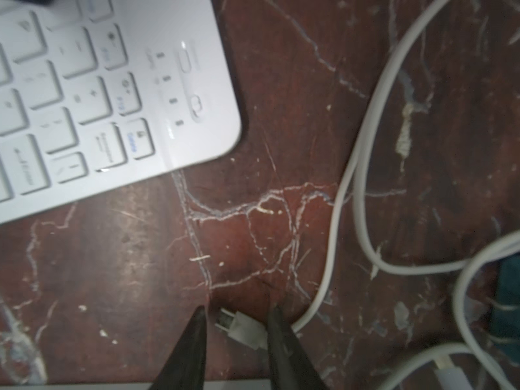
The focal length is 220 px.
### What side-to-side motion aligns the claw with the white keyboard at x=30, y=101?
8.2 centimeters to the left

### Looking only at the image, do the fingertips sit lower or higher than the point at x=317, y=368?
higher

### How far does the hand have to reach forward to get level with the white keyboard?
around 2.9 centimeters

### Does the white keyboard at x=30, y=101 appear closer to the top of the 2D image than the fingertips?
yes

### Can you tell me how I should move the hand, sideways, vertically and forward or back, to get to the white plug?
0.2 centimeters to the right / 1.0 centimeters down / 0.2 centimeters forward

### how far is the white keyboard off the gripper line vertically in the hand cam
7.9 centimeters up

